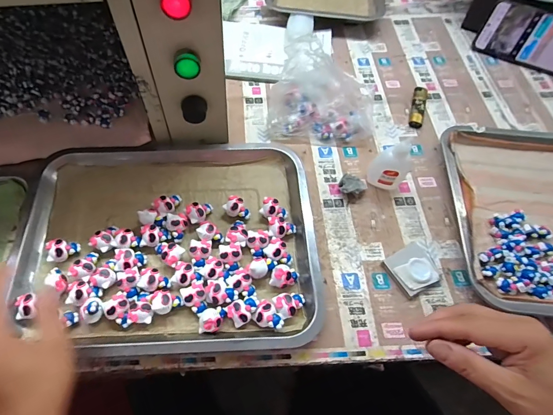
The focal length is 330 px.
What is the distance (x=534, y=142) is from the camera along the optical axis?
507 millimetres

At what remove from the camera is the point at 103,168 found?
16.77 inches

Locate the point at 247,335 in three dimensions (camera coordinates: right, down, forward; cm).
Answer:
(-3.2, 13.7, 35.6)

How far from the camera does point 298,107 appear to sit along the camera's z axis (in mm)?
507

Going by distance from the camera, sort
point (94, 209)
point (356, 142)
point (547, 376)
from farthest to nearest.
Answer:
point (356, 142) > point (94, 209) > point (547, 376)

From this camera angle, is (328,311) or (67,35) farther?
(67,35)

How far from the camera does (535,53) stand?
0.570 meters

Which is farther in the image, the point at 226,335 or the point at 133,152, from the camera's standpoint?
the point at 133,152

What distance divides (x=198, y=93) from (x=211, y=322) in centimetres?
26.3

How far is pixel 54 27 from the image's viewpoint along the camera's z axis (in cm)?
50.4

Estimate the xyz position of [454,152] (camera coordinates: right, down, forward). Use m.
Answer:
(0.236, -0.074, 0.477)

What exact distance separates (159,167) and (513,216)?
17.84 inches

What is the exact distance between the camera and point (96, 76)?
19.49 inches

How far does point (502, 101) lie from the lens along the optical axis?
21.26 inches

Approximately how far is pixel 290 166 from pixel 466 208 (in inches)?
8.77

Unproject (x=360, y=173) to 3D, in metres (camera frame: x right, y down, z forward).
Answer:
(0.114, -0.047, 0.480)

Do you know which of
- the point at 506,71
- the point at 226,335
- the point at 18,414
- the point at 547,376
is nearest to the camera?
the point at 18,414

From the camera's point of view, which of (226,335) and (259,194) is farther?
(259,194)

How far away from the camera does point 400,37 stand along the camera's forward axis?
0.613 meters

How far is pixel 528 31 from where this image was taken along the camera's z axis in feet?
1.808

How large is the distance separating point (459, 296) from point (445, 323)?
4.98 inches

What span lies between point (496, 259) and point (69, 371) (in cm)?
46.1

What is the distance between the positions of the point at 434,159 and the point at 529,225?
13.8 cm
